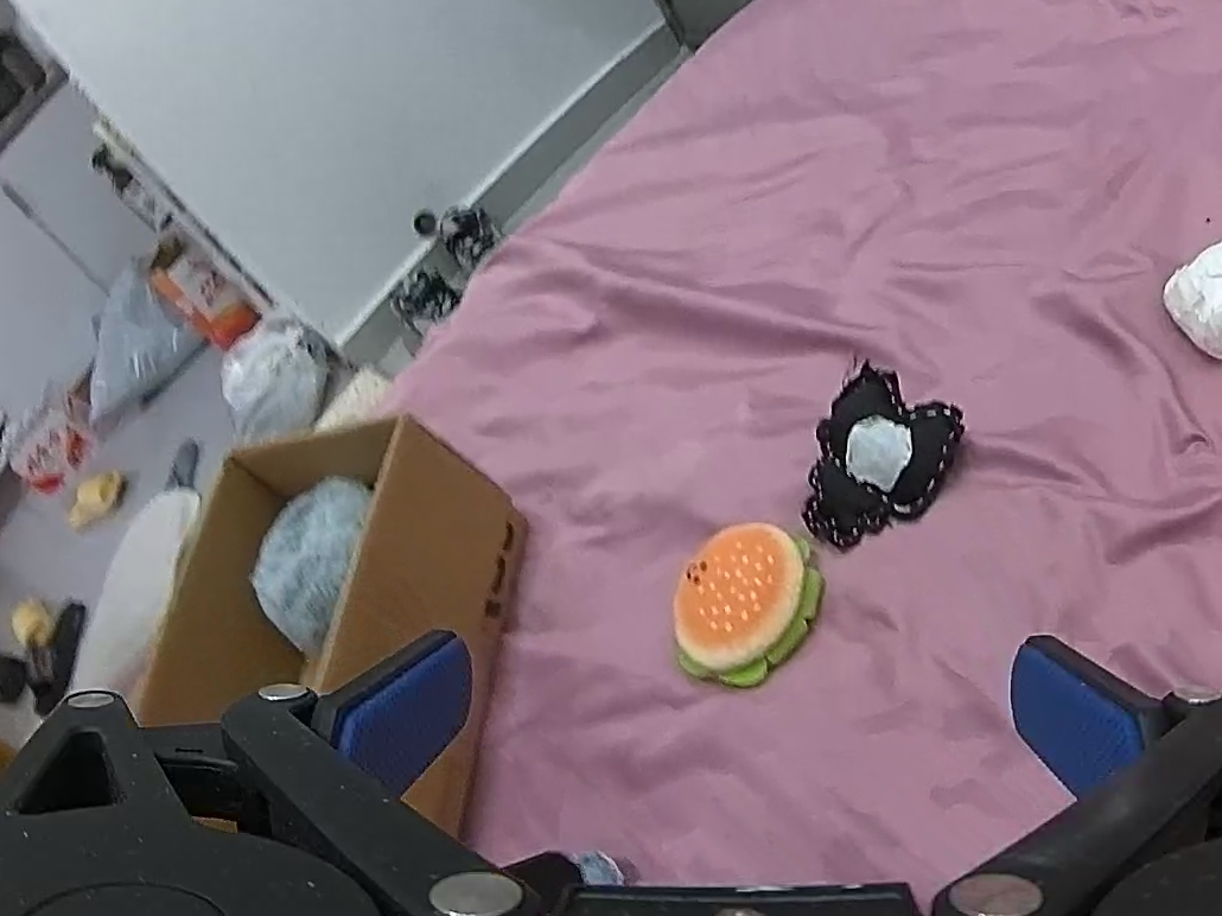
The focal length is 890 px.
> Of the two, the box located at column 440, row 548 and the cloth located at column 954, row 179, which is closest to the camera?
box
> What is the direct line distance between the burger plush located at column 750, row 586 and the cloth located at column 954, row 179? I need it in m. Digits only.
0.244
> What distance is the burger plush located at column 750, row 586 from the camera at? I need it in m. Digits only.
0.321
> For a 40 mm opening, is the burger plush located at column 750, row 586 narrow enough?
No.
